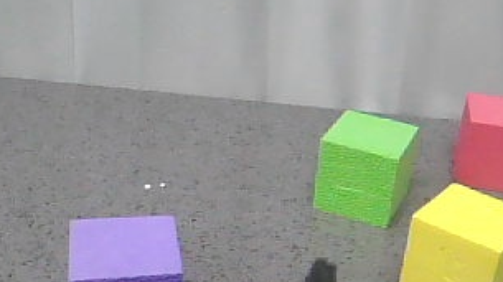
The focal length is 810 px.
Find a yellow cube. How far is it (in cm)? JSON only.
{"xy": [469, 238], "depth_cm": 48.8}
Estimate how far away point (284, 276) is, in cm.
54.3
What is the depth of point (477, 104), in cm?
67.0
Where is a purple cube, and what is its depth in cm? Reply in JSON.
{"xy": [127, 277], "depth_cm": 43.0}
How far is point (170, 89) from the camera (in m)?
0.785
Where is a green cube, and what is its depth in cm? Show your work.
Location: (370, 150)
Opposite edges: (352, 218), (375, 118)
Size in the image = sqrt((375 - 352)^2 + (218 - 118)^2) = 103 px
Real size: about 7.9 cm
Depth = focal length * real size / size in the image = 810 * 7.9 / 103 = 62.1 cm
